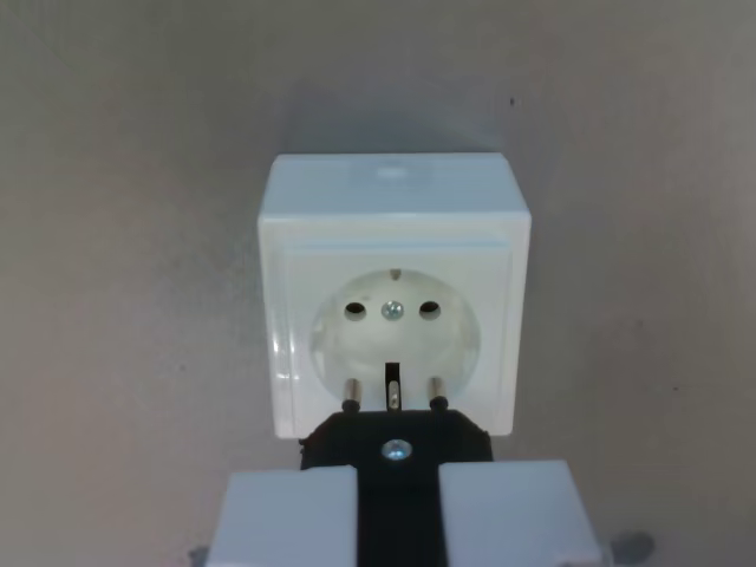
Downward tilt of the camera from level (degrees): 65
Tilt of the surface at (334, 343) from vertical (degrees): 21
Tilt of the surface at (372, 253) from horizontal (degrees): 15
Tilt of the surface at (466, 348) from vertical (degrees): 17
